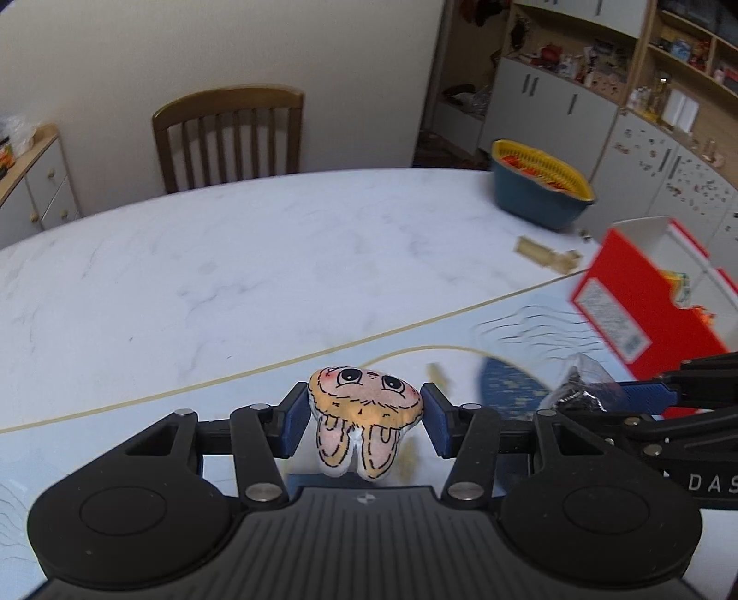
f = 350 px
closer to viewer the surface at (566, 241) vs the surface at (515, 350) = surface at (515, 350)
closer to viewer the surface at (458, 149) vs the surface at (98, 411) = surface at (98, 411)
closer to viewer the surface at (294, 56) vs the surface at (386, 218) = surface at (386, 218)
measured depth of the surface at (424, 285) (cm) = 33.8
